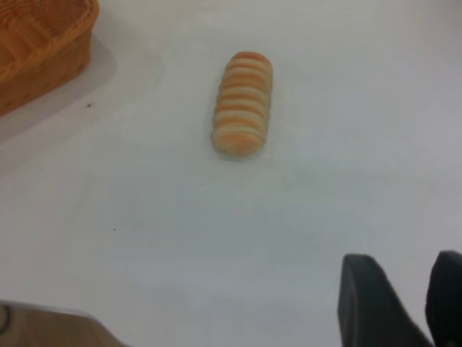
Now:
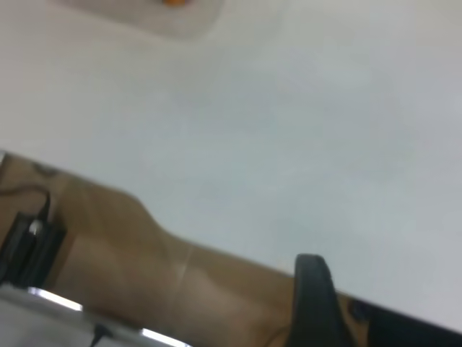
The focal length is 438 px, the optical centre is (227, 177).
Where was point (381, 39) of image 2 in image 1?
[295, 144]
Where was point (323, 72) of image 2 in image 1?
[252, 176]
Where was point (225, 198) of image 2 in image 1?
[182, 302]
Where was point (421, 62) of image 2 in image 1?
[332, 157]
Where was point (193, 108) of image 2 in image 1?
[142, 222]
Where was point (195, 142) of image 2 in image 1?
[147, 253]
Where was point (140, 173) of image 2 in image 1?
[96, 291]
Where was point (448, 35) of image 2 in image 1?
[348, 133]
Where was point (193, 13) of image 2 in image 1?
[133, 143]
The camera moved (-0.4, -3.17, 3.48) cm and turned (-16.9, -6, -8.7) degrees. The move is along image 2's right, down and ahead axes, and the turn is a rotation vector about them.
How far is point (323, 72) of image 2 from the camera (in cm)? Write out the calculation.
Same point in image 1: (252, 176)
Lens distortion: small
Corrected for the turn = (252, 176) rotated by (16.9, 6, 8.7) degrees = (311, 50)
Disparity in y = 50 - 72 = -22 px
Pixels from centre = 50 - 177 = -127 px
Depth = (focal length * move down - pixels from centre * move ahead) / disparity = (438 * (-3.17) - (-127) * 3.48) / (-22) = (-1388.46 - (-441.96)) / (-22) = -946.5 / (-22) = 43.0 cm
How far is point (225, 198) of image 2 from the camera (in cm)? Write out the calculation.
Same point in image 1: (182, 302)
Lens distortion: small
Corrected for the turn = (182, 302) rotated by (16.9, 6, 8.7) degrees = (221, 165)
Disparity in y = 165 - 198 = -33 px
Pixels from centre = 165 - 177 = -12 px
Depth = (focal length * move down - pixels from centre * move ahead) / disparity = (438 * (-3.17) - (-12) * 3.48) / (-33) = (-1388.46 - (-41.76)) / (-33) = -1346.7 / (-33) = 40.8 cm
